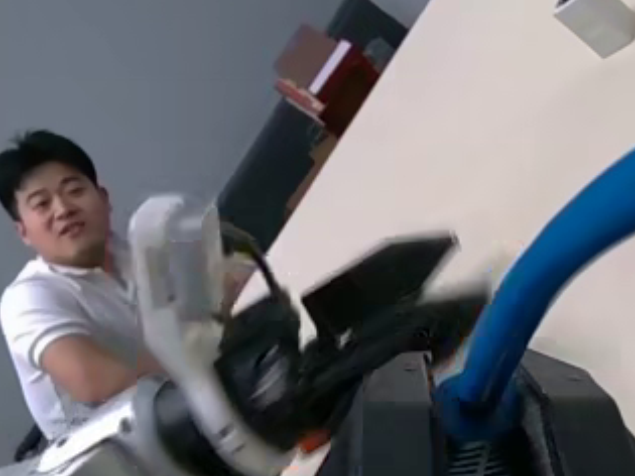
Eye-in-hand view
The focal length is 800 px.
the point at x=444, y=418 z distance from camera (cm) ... 8.2
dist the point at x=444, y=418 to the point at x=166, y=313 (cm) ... 20.5
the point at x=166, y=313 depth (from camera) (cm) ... 27.7
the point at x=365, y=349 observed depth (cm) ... 28.1
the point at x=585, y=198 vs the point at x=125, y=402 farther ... point at x=125, y=402
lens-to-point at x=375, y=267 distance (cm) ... 30.3
